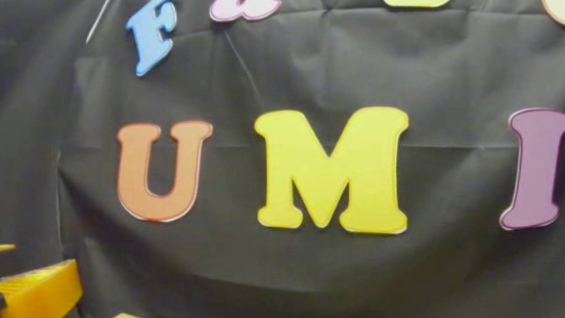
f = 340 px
The spot at (140, 89) or the spot at (558, 134), which one's closer?
(A) the spot at (558, 134) (B) the spot at (140, 89)
(A)

What's the camera's distance to the spot at (341, 242)?
(A) 1292 millimetres (B) 394 millimetres (C) 714 millimetres
(C)

What depth would a depth sensor at the camera report for the spot at (159, 159)?
(A) 875 millimetres (B) 438 millimetres
(A)

Hey, which is nearer the camera, the spot at (219, 147) or the spot at (439, 80)?
(A) the spot at (219, 147) (B) the spot at (439, 80)
(B)

depth of the spot at (488, 83)
(A) 1426 millimetres (B) 3134 millimetres (C) 649 millimetres (D) 6886 millimetres
(C)

